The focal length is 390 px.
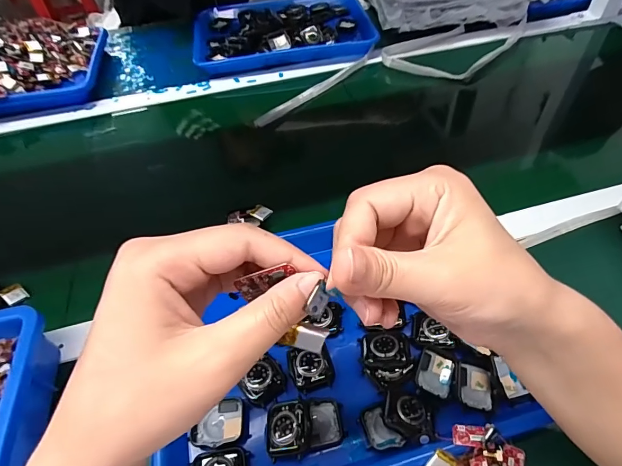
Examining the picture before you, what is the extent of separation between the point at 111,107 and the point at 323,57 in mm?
367

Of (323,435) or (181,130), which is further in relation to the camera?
(181,130)

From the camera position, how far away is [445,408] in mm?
299

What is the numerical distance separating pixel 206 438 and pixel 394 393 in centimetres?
15.6

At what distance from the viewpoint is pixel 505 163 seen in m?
1.008

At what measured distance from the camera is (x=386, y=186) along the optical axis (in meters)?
0.167

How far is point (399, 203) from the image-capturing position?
165 millimetres

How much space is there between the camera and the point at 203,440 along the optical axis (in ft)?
0.993

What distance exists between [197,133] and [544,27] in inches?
31.35

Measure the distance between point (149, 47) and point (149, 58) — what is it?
0.180 ft

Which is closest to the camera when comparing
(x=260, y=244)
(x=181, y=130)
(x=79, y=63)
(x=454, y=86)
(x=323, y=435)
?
(x=260, y=244)

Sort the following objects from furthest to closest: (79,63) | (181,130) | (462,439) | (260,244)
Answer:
1. (181,130)
2. (79,63)
3. (462,439)
4. (260,244)

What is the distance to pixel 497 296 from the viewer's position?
15.1 centimetres

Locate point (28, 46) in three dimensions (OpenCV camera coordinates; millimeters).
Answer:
(-480, -313, 747)

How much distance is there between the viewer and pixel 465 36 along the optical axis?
0.744 metres

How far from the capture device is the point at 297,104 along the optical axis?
0.652 meters

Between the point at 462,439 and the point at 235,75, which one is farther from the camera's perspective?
the point at 235,75

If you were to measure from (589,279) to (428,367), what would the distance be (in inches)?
9.35

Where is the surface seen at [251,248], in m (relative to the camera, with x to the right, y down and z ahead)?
(-0.023, 0.007, 0.158)

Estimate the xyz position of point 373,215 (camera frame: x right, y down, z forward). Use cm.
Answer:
(2.7, -0.7, 16.4)

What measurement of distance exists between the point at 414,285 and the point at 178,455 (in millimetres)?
251

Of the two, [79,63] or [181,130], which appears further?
[181,130]

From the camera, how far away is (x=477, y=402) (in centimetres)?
29.6
